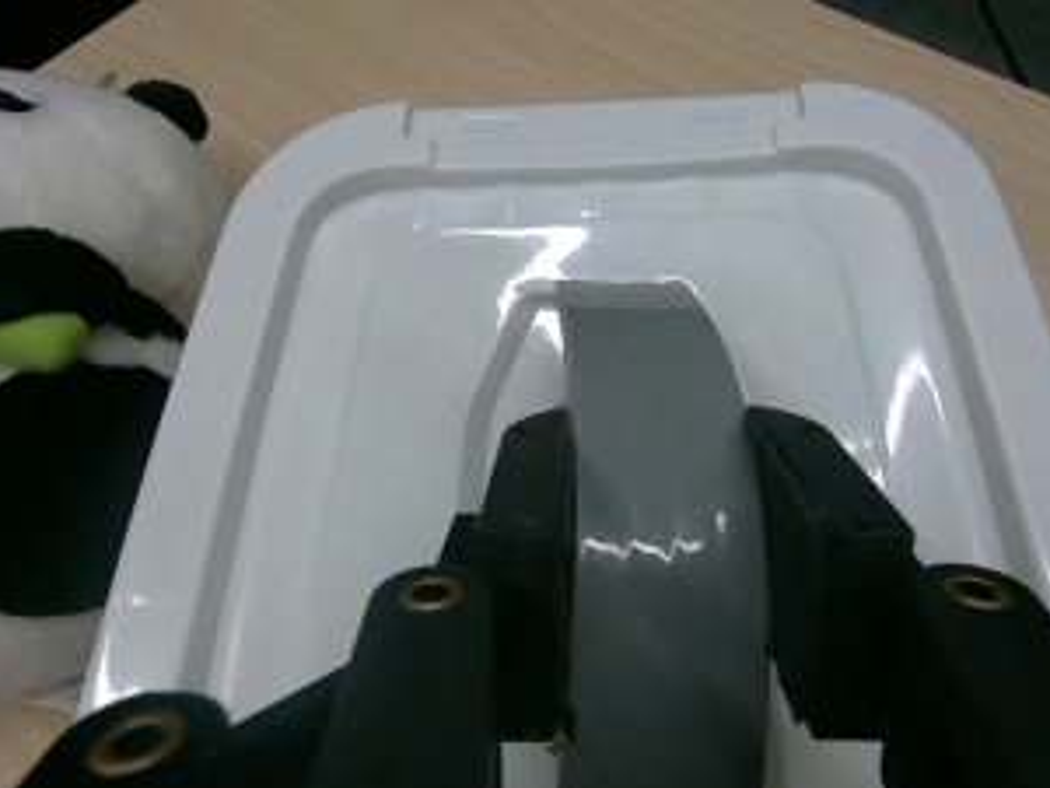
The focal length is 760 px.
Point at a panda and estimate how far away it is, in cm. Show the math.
Location: (40, 194)
Endpoints: (40, 75), (40, 695)
Size in pixels = 695 - 75 = 620 px
Real size ~ 20.1 cm
Depth = focal length * real size / size in pixels = 760 * 20.1 / 620 = 24.6 cm
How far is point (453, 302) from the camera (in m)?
0.193
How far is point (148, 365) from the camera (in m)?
0.223
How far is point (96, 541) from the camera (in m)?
0.198
